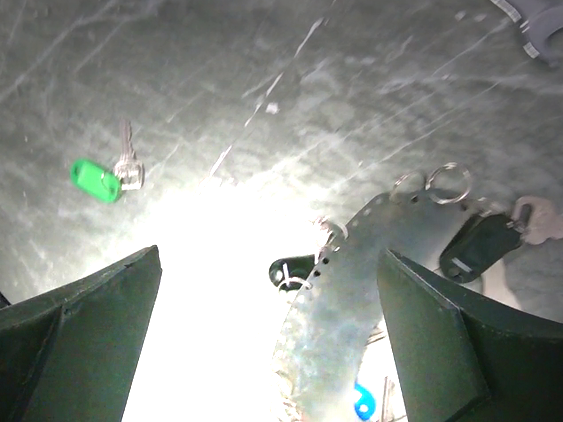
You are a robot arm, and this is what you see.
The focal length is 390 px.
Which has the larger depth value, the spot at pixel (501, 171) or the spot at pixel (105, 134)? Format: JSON {"result": "spot at pixel (105, 134)"}
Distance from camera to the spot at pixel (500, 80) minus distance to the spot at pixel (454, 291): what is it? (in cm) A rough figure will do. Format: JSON {"result_cm": 12}
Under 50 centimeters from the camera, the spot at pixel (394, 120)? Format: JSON {"result": true}
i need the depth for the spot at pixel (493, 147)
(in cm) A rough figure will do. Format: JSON {"result_cm": 21}
